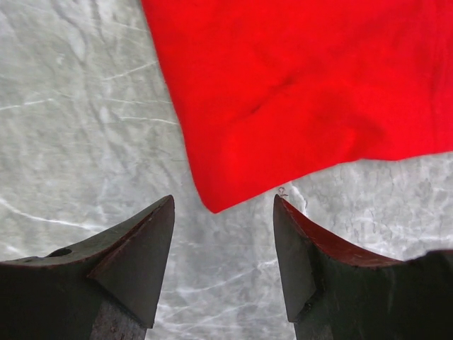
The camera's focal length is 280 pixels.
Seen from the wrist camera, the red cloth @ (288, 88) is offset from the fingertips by 3.9 cm right.
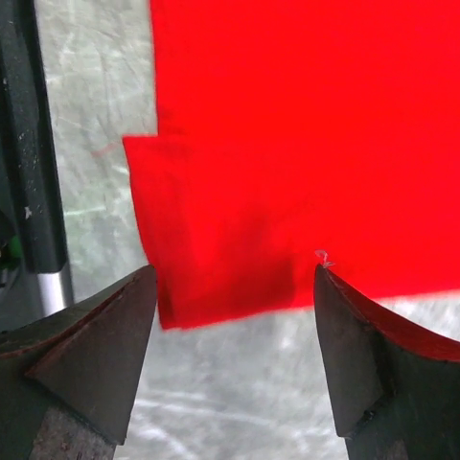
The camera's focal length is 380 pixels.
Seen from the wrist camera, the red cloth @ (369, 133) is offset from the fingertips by 5.7 cm right.
